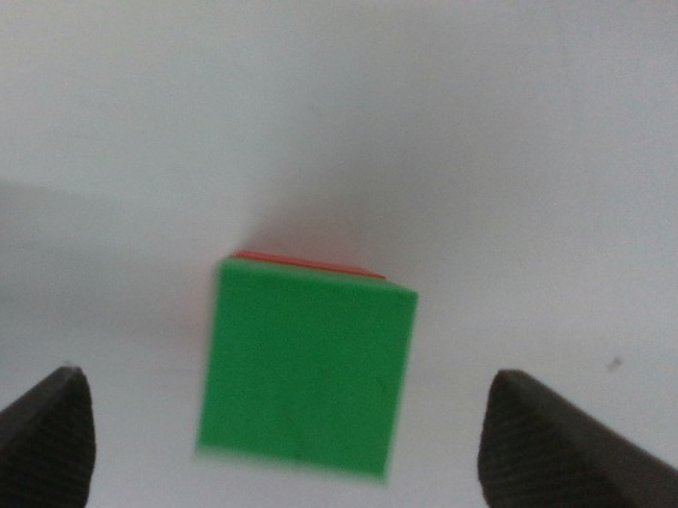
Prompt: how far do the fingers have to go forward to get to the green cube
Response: 4.9 centimetres

